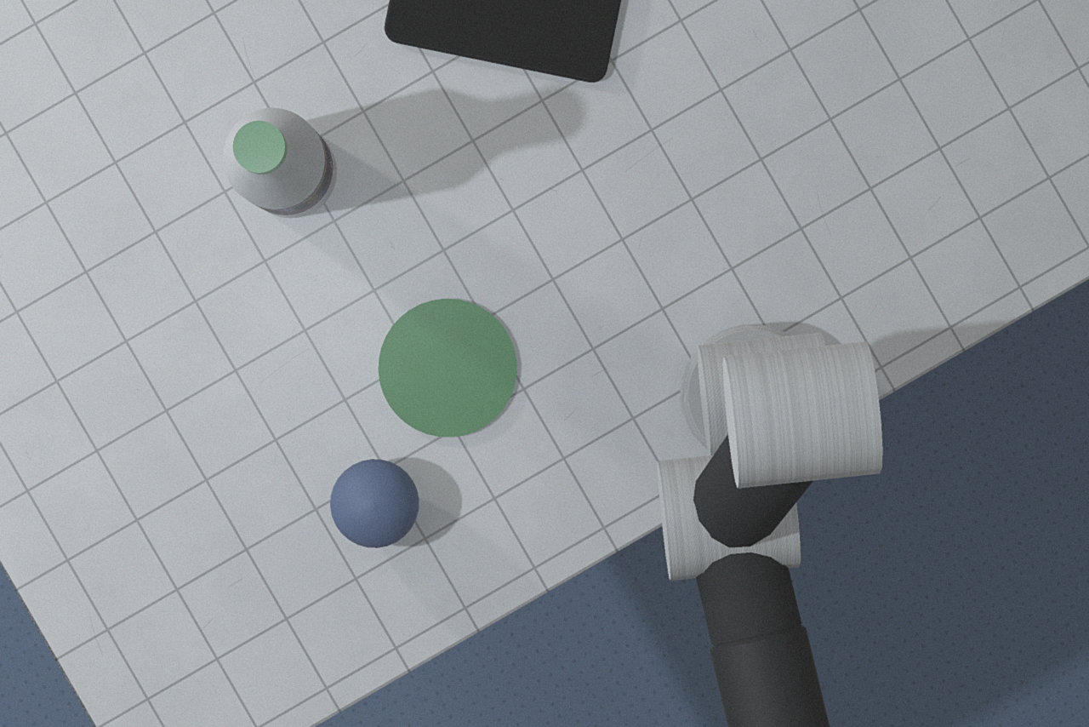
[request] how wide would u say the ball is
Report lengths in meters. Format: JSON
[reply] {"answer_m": 0.06}
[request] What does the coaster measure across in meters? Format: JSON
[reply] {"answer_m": 0.09}
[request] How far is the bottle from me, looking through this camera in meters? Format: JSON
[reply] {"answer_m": 1.85}
